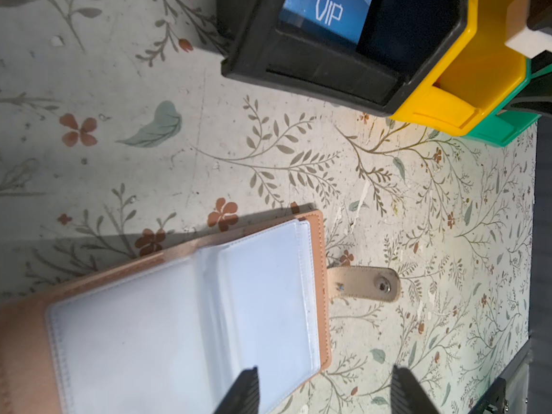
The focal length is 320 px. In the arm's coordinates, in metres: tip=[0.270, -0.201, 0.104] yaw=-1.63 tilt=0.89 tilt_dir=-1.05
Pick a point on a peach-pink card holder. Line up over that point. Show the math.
Peach-pink card holder: pixel (162, 354)
Spot straight below the gripper: (197, 313)
Offset right in the picture ≈ -0.014 m
Offset up in the picture ≈ -0.014 m
Picture right, in the arm's axes = (cos(yaw), sin(yaw)) = (cos(-1.63), sin(-1.63)) = (-0.059, -0.998)
Picture up, in the arm's axes = (-sin(yaw), cos(yaw)) = (0.998, -0.059)
Move = offset right × picture right + offset up × picture up = -0.014 × (-0.059, -0.998) + (-0.014) × (0.998, -0.059) = (-0.013, 0.015) m
Target = tip + move = (0.270, -0.201) + (-0.013, 0.015) = (0.257, -0.186) m
Distance to move = √((-0.013)² + 0.015²) = 0.01985 m
Lined up before moving (within 0.02 m)? 0.01985 < 0.02, so yes
